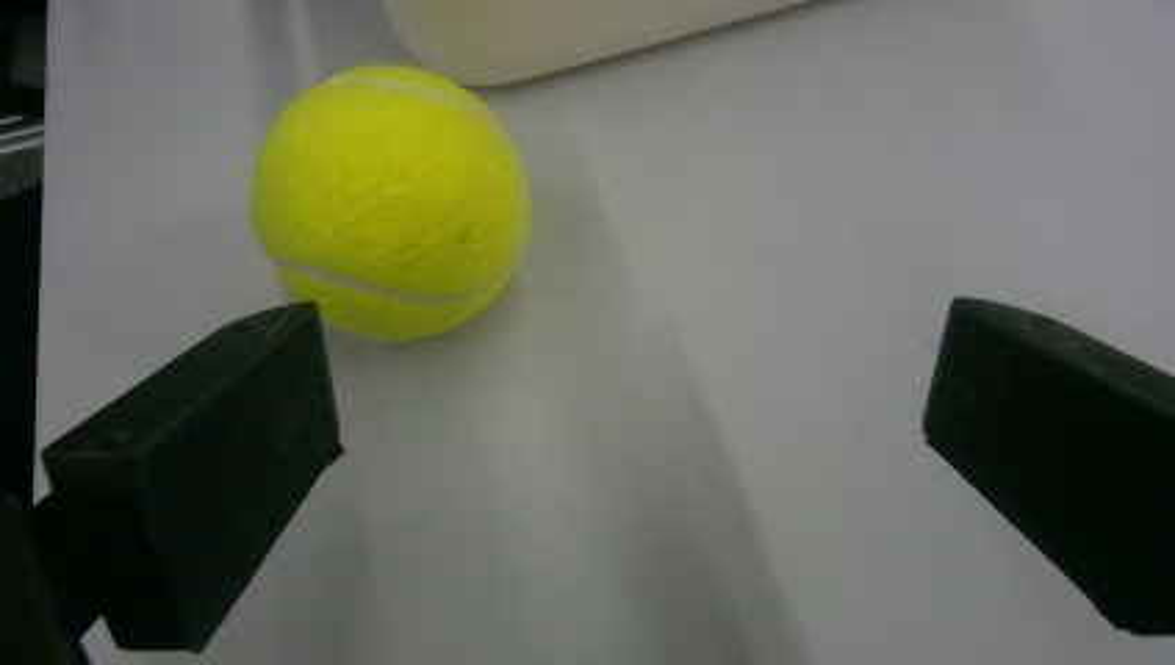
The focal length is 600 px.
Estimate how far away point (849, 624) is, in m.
0.14
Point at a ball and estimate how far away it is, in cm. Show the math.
Pixel: (394, 200)
Opposite edges: (253, 202), (527, 202)
Apparent size = 527 - 253 = 274 px
True size: about 6.2 cm
Distance from the camera = focal length * true size / apparent size = 600 * 6.2 / 274 = 13.6 cm
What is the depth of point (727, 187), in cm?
19.8
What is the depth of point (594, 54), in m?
0.21
